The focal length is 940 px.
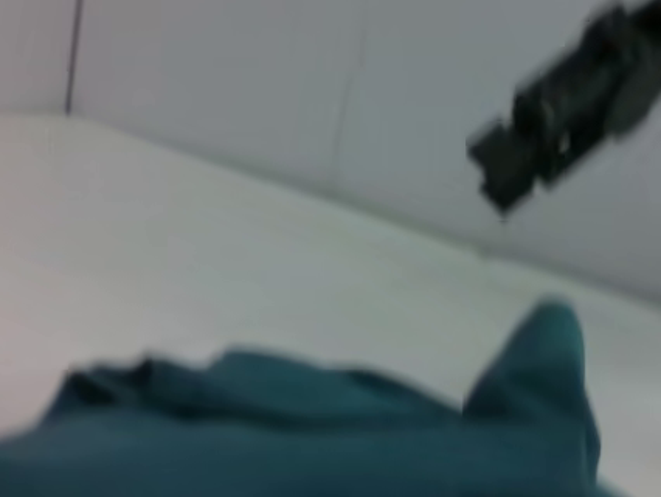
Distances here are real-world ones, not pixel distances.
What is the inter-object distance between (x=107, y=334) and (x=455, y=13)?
0.493 metres

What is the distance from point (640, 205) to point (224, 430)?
0.614m

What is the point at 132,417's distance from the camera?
12.36 inches

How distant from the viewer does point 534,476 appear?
289 millimetres

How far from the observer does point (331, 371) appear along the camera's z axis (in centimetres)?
40.6

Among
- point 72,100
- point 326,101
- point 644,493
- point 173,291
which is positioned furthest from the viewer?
point 72,100

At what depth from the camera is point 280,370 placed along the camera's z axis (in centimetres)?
39.3

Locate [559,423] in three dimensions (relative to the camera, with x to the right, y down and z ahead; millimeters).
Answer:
(76, 58, 313)

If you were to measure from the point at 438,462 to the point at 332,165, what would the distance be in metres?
0.721

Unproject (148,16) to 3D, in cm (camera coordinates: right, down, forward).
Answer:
(-20.6, -26.3, 108.4)

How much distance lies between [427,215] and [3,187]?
385mm

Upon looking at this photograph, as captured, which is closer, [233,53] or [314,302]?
[314,302]

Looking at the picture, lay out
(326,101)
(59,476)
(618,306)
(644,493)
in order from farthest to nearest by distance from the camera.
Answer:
(326,101) → (618,306) → (644,493) → (59,476)

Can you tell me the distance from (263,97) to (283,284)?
1.285 feet

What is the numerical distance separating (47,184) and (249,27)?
29.6 centimetres

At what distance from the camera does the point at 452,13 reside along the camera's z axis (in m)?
0.874

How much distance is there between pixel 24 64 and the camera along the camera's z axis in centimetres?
109.7

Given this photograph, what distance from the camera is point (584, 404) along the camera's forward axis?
0.322m

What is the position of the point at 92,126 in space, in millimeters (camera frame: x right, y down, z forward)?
(-278, -143, 1120)

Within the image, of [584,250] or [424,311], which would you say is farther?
[584,250]

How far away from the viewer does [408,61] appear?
0.907 metres

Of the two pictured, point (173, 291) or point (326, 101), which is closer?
point (173, 291)

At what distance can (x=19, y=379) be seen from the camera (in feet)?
1.512
